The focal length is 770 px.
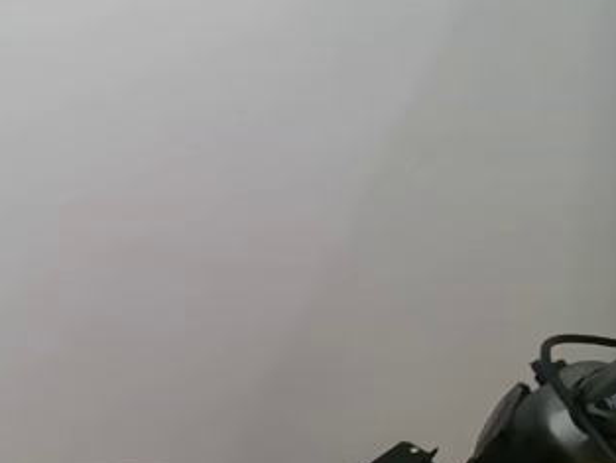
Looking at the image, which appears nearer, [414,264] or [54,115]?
[54,115]

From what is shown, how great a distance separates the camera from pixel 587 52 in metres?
0.67

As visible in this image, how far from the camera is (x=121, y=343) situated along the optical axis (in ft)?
1.80

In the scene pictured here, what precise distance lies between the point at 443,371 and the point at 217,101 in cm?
30.7

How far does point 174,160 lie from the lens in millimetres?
541

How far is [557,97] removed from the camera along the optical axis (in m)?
0.67

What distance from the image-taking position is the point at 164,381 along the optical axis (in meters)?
0.57

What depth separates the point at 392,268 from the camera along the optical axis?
63.6 centimetres

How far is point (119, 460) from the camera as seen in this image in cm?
56.5

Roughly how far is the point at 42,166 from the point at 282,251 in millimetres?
191

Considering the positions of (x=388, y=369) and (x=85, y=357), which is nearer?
(x=85, y=357)

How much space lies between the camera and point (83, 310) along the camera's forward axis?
53.2 centimetres

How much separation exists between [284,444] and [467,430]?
0.582 feet

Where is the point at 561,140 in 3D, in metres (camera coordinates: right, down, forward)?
(0.208, -0.073, 0.680)

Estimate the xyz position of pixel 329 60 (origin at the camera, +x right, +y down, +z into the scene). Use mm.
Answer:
(14, -123, 578)

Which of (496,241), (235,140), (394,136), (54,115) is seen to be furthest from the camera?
(496,241)

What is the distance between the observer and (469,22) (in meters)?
0.62

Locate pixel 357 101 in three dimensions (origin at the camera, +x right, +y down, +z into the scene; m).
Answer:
(0.035, -0.095, 0.594)

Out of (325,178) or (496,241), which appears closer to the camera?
(325,178)

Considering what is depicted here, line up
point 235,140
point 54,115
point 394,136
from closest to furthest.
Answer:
point 54,115 < point 235,140 < point 394,136

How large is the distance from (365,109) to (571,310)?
28.1cm

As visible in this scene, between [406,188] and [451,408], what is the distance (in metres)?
0.21

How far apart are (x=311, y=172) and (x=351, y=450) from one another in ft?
0.79
